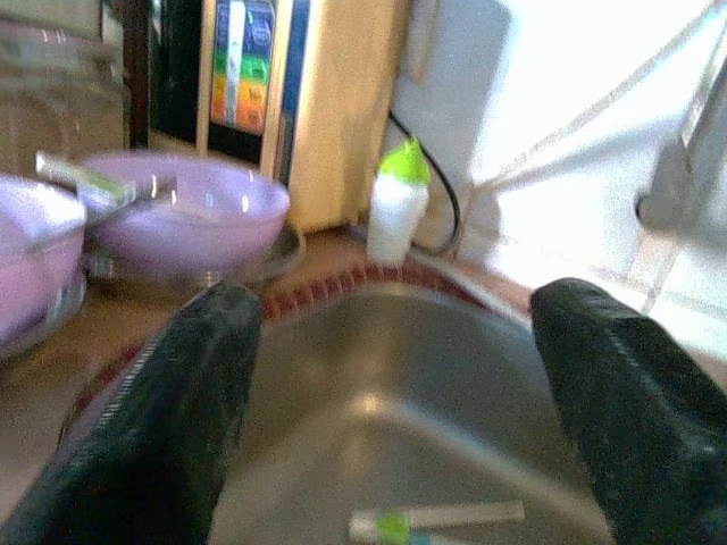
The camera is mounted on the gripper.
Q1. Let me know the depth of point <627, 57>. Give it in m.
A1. 0.376m

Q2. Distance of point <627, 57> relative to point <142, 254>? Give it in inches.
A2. 15.8in

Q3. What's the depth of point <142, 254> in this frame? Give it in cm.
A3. 26.9cm

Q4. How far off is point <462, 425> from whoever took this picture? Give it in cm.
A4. 41.9cm

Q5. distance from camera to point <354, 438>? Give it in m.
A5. 0.416m

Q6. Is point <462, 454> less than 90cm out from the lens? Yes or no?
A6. yes

